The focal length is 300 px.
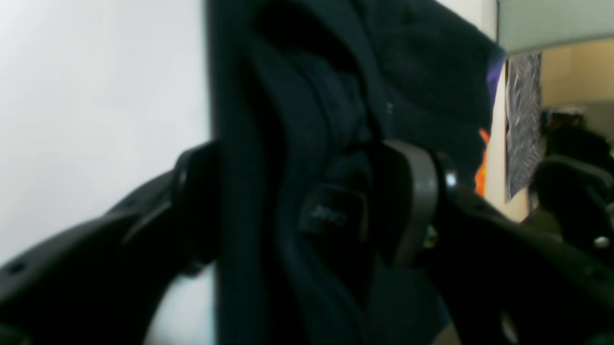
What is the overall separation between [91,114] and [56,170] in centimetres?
1.6

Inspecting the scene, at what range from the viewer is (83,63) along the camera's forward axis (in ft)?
0.247

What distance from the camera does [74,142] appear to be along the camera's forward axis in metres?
0.074

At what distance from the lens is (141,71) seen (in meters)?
0.086

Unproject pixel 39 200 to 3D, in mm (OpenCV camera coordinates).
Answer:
(-65, 7, 70)

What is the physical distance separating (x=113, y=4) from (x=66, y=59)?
0.066ft

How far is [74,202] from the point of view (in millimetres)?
75

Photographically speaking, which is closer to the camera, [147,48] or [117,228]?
[117,228]

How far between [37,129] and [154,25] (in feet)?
0.140

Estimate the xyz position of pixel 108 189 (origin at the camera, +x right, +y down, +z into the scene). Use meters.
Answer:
(-0.055, 0.005, 0.080)

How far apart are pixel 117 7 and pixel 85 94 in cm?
2.7

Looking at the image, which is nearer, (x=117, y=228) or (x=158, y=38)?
(x=117, y=228)

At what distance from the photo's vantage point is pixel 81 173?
0.248 ft

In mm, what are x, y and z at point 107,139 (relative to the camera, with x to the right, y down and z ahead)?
(-54, -9, 79)

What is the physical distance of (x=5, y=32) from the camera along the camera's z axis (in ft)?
0.213

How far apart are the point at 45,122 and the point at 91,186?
0.72 inches

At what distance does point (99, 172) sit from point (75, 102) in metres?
0.019

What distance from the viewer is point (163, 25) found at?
0.090m

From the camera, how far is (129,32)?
8.4 centimetres

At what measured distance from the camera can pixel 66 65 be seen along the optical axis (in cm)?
7.3
